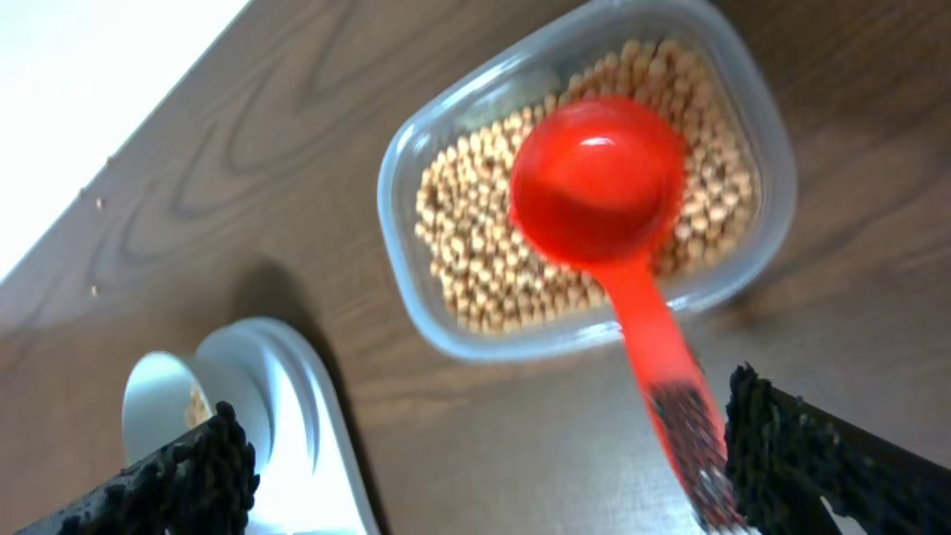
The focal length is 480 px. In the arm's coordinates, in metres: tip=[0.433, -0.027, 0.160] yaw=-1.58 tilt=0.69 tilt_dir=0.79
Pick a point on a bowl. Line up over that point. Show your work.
Bowl: pixel (532, 67)
Where the gripper would land: (643, 345)
Offset right in the picture ≈ -0.029 m
Offset up in the picture ≈ 0.119 m
Picture right, in the arm's axes = (cos(yaw), sin(yaw)) = (cos(-1.58), sin(-1.58)) = (-0.009, -1.000)
Picture up, in the arm's axes = (-sin(yaw), cos(yaw)) = (1.000, -0.009)
Move = offset right * picture right + offset up * picture up = -0.029 * (-0.009, -1.000) + 0.119 * (1.000, -0.009) = (0.119, 0.028) m
Goal = tip + move = (0.433, -0.027) + (0.119, 0.028) = (0.552, 0.001) m
Distance to move = sqrt(0.119^2 + 0.028^2) = 0.122 m
Lined up before moving (within 0.02 m)? 0.122 >= 0.02, so no
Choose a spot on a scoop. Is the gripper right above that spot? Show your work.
Scoop: pixel (596, 186)
Where the gripper would land: (643, 345)
Offset right in the picture ≈ -0.004 m
Offset up in the picture ≈ 0.069 m
Picture right, in the arm's axes = (cos(yaw), sin(yaw)) = (cos(-1.58), sin(-1.58)) = (-0.009, -1.000)
Picture up, in the arm's axes = (-sin(yaw), cos(yaw)) = (1.000, -0.009)
Move = offset right * picture right + offset up * picture up = -0.004 * (-0.009, -1.000) + 0.069 * (1.000, -0.009) = (0.069, 0.003) m
Goal = tip + move = (0.433, -0.027) + (0.069, 0.003) = (0.502, -0.024) m
Distance to move = sqrt(0.069^2 + 0.003^2) = 0.069 m
Lined up (within 0.02 m)? 0.069 >= 0.02, so no
